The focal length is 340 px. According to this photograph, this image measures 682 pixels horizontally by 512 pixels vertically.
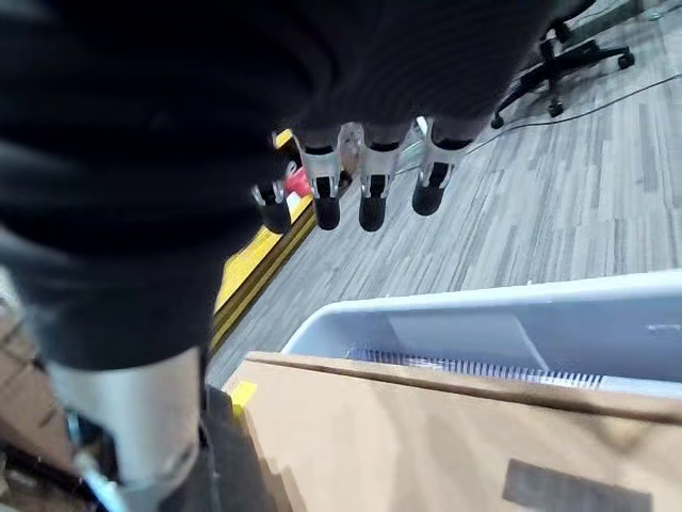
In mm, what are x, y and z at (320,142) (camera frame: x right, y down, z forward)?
(-1, -40, 102)

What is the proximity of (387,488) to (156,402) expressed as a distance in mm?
130

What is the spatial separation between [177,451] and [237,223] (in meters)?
0.076

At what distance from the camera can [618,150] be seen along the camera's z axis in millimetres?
1107

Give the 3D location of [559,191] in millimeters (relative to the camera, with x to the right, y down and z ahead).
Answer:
(800, -280, 1146)

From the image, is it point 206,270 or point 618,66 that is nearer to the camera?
point 206,270

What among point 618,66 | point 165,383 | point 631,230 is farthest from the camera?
point 618,66

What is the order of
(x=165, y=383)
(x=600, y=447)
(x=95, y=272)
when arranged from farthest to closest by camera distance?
(x=600, y=447)
(x=165, y=383)
(x=95, y=272)

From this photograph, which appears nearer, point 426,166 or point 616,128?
point 426,166

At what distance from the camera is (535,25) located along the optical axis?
2.46 inches

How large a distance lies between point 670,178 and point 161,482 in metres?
1.340

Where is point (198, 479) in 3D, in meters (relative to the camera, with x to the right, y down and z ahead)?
(-0.053, 0.087, 0.144)

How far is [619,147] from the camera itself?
3.659 feet

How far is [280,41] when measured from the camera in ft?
0.170

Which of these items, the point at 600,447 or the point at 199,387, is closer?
the point at 199,387

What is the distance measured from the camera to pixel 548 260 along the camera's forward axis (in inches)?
38.74

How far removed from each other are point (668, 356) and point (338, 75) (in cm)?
31.4

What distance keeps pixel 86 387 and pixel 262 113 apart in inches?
2.77

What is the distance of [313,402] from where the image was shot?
0.240m

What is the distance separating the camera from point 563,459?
0.440ft

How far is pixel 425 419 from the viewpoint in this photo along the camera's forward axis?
180 millimetres

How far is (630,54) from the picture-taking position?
143.2 centimetres

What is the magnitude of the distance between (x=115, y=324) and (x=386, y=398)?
0.559ft
